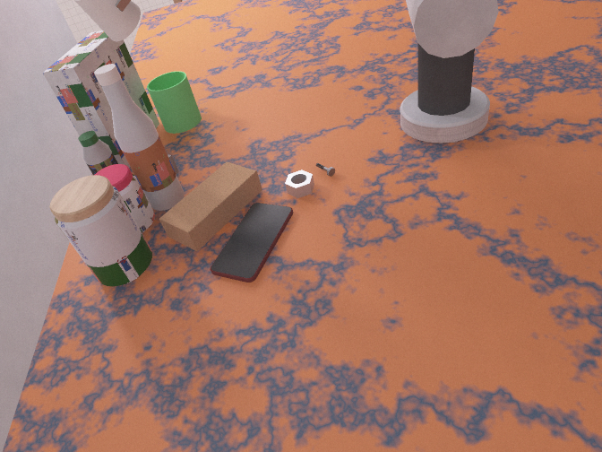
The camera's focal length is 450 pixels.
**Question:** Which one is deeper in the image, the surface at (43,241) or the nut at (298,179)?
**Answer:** the surface at (43,241)

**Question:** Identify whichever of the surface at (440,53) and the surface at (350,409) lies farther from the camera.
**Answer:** the surface at (440,53)

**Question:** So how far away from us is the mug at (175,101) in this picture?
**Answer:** 85.8 cm

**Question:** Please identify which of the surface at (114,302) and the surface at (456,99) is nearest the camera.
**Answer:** the surface at (114,302)

